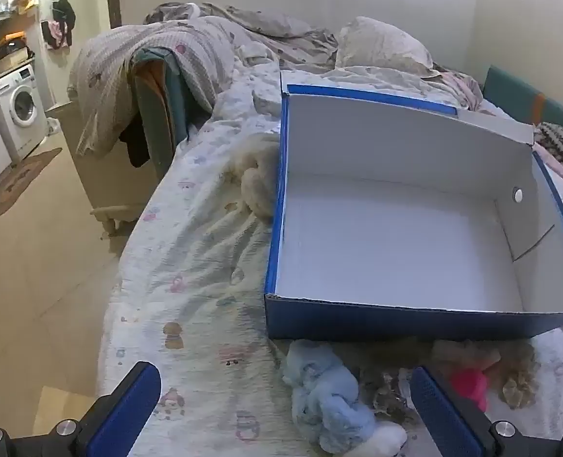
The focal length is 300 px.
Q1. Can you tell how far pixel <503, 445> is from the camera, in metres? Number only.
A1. 0.045

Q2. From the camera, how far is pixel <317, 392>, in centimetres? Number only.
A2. 17.9

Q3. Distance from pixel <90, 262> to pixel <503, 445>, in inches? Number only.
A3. 48.4

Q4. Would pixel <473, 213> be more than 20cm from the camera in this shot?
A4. yes

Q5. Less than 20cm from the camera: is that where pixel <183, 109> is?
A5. no

